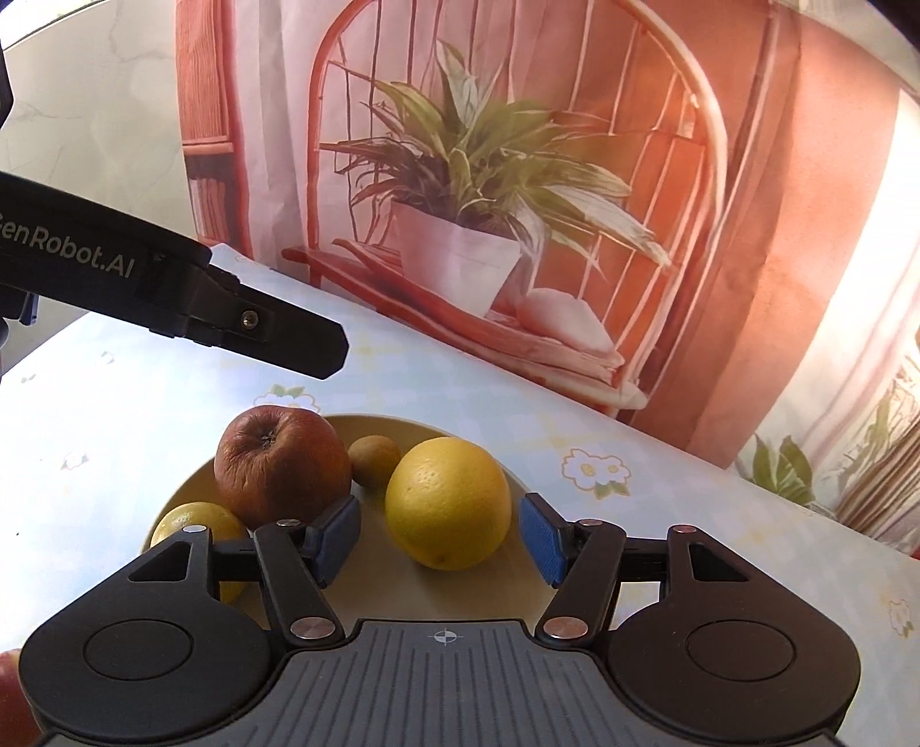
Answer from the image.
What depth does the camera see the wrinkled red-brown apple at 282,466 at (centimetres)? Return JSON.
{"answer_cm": 16}

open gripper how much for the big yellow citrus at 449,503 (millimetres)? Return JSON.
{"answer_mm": 55}

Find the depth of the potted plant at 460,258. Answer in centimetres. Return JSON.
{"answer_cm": 38}

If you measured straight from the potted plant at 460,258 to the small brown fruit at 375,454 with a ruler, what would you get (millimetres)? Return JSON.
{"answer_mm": 233}

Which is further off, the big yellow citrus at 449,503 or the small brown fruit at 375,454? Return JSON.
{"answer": "small brown fruit"}

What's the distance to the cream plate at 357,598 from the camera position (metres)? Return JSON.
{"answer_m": 0.18}

